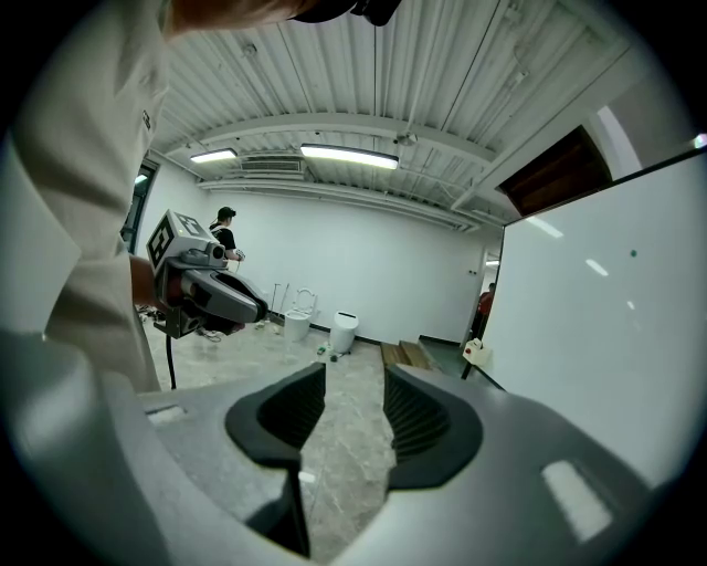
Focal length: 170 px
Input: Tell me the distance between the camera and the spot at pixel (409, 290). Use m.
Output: Approx. 2.99 metres.
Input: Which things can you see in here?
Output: I can see gripper fingers, a second handheld gripper with black-and-white markers, people, two toilets, wooden steps, a large white board and ceiling lights.
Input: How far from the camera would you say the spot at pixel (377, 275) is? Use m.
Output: Approx. 3.03 metres.
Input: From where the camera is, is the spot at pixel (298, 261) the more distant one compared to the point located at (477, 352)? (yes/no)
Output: Yes.
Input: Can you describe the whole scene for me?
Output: This is an indoor room with white walls, a grey marbled floor and a corrugated white ceiling lit by long lamps. Someone in light clothing is close to the camera on the left, with another gripper device in hand, while a person in a black cap stands farther back. Two white toilets are near the back wall, and a large white panel fills much of the right side.
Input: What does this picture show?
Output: It shows a fisheye view from a gripper with black ribbed fingers, looking into a white room where a person in a dark cap stands near the far wall and two toilets sit on the floor.
